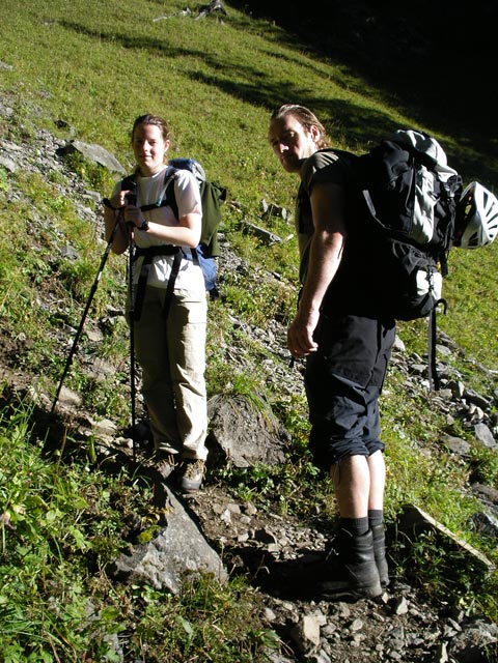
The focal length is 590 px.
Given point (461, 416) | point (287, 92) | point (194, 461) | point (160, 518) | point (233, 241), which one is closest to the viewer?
point (160, 518)

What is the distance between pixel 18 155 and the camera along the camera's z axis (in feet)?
28.0

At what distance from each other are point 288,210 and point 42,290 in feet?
22.3

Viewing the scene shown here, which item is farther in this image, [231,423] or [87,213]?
[87,213]

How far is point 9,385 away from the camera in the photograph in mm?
4207

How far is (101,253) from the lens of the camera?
673 cm

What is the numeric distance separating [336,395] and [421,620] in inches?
52.4

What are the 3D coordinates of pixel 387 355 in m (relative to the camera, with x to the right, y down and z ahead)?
(0.77, 0.14, 3.32)

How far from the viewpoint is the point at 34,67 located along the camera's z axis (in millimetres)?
15031

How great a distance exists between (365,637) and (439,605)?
586mm

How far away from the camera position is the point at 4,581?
249cm

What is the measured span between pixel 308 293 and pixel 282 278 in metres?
5.72

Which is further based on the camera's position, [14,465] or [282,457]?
[282,457]

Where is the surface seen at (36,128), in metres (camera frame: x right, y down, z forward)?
(-3.66, -3.50, 10.26)

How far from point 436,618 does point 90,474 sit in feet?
6.85

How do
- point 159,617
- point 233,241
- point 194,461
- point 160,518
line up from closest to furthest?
point 159,617
point 160,518
point 194,461
point 233,241

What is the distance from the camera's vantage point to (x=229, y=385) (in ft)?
16.3

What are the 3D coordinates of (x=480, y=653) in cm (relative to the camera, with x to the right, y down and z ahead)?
(112, 155, 286)

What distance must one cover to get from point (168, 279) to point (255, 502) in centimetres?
163

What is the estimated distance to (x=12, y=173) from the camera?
7.48 metres

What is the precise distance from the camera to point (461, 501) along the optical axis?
490 cm

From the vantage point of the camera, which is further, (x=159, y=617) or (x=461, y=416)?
(x=461, y=416)

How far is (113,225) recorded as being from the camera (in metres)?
3.88
